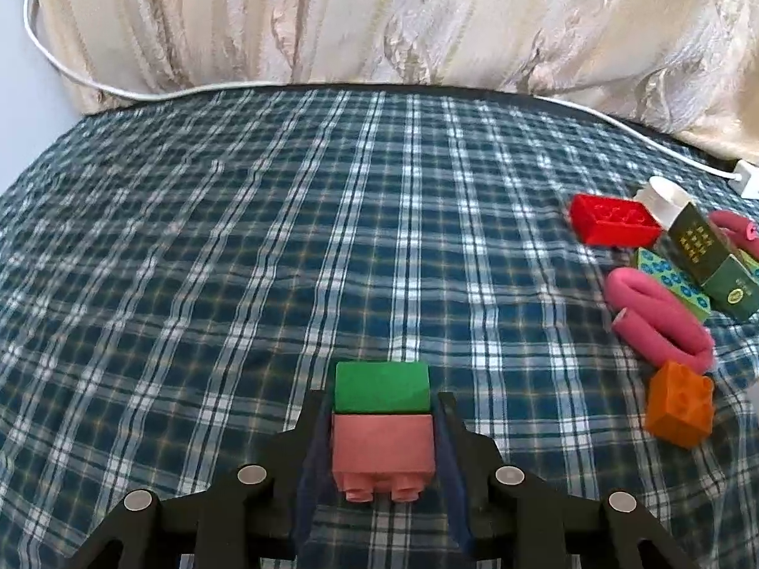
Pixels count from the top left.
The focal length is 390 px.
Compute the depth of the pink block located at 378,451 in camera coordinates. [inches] 3.7 in
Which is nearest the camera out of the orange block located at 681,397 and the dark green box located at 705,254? the orange block
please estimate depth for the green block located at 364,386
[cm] 10.7 cm
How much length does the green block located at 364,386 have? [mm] 27 mm
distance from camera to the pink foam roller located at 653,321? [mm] 167 mm
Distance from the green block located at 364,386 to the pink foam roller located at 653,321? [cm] 16.2 cm
